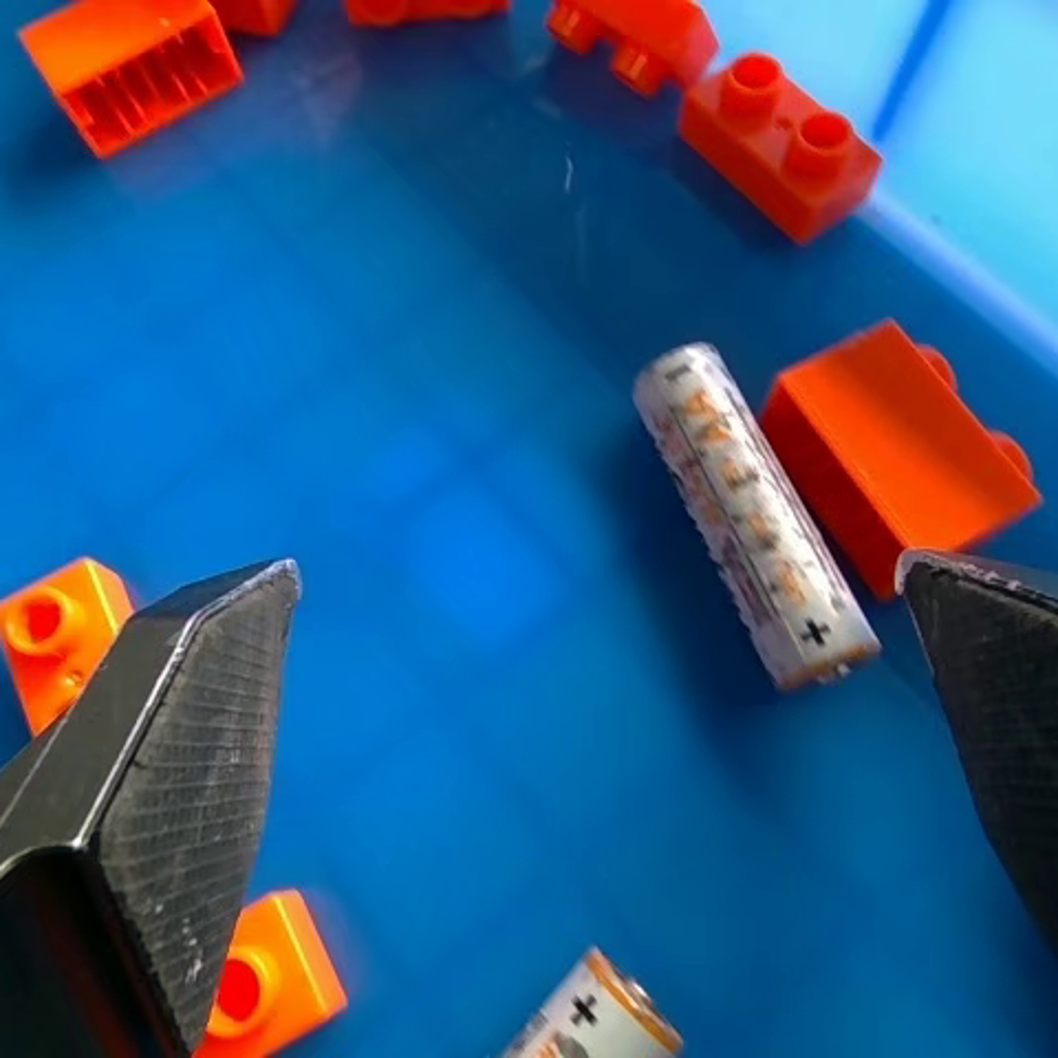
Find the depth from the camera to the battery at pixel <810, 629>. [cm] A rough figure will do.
11 cm.

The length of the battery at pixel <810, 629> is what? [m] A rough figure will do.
0.05 m.

